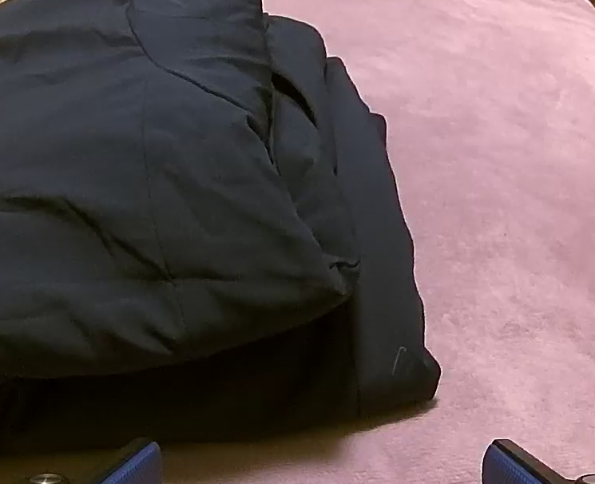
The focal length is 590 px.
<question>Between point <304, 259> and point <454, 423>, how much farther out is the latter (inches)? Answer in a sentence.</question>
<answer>The distance from the camera to point <454, 423> minus the distance to point <304, 259> comes out to 1.9 inches.</answer>
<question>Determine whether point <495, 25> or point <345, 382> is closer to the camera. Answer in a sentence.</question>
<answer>Between point <495, 25> and point <345, 382>, the one that comes first in depth is point <345, 382>.</answer>
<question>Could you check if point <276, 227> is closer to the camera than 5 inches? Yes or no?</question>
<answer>no</answer>
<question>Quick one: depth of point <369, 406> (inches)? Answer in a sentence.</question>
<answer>Relative to the camera, point <369, 406> sits at a depth of 10.1 inches.</answer>
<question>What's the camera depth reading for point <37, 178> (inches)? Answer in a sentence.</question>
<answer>Relative to the camera, point <37, 178> sits at a depth of 9.1 inches.</answer>
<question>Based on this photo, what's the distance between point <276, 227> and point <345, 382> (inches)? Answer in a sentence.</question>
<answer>The actual distance between point <276, 227> and point <345, 382> is close to 3.1 inches.</answer>
